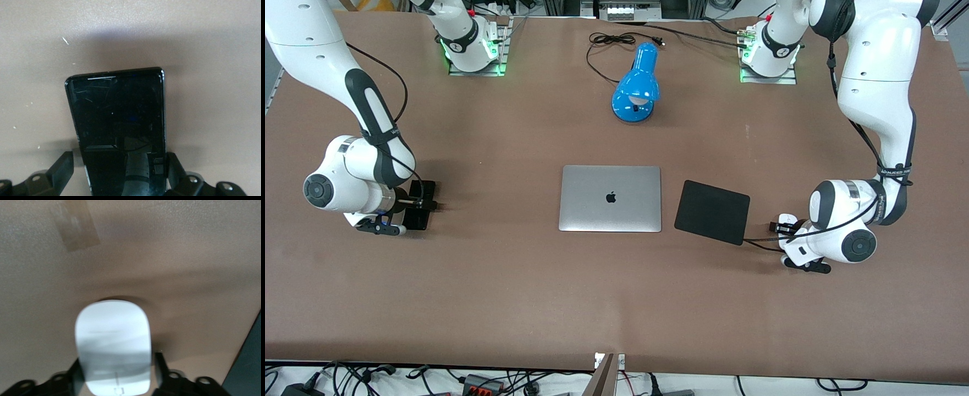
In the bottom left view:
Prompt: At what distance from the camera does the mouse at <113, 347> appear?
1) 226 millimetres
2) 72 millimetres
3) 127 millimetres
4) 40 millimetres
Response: 3

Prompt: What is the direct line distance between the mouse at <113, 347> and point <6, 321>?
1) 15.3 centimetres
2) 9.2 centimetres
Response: 2

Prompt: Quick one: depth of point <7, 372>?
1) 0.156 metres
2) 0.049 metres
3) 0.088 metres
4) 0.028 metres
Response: 1

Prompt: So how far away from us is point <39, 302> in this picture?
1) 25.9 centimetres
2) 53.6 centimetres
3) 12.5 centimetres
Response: 3

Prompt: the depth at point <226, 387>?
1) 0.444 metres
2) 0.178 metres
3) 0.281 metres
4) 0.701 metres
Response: 2

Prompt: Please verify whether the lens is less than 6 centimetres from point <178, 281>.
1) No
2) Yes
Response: 1

